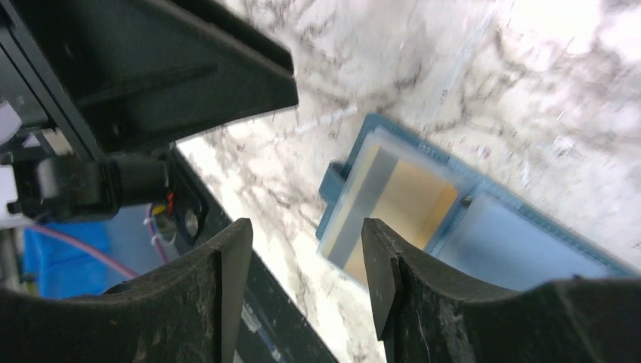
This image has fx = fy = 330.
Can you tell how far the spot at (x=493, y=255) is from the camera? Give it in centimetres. 15.7
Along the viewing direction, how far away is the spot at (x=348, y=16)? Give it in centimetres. 21.3
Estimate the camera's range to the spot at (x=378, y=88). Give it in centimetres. 20.4
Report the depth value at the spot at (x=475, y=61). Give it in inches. 6.4
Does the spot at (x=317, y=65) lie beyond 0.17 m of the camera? Yes
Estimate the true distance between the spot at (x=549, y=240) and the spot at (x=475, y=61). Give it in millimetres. 91
